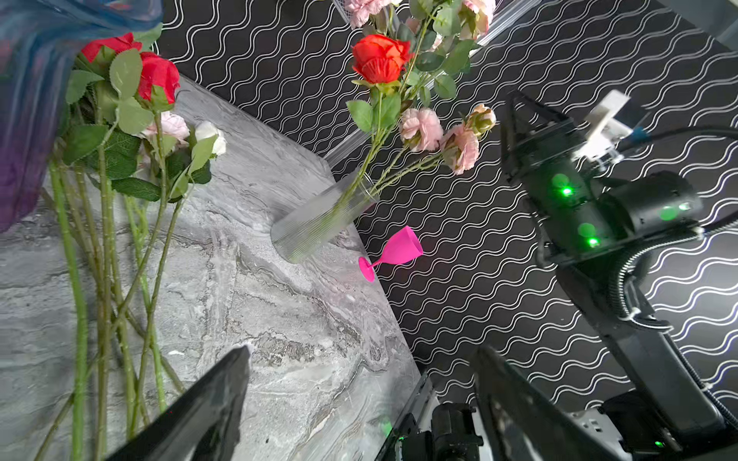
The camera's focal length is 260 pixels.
Query: Is pulling the thin stem at [80, 370] to the right in the photo a way to move it away from the red rose at [383, 55]?
Result: no
Query: Counting items across the picture from one side, which side, right or left, should you count from for the thin stem at [80, 370] to be counted after the red rose at [383, 55]?
Result: right
Query: If a point cloud filter discards everything nearer than a cutoff distance, which of the thin stem at [80, 370] or the red rose at [383, 55] could survive while the other is cut?
Result: the red rose
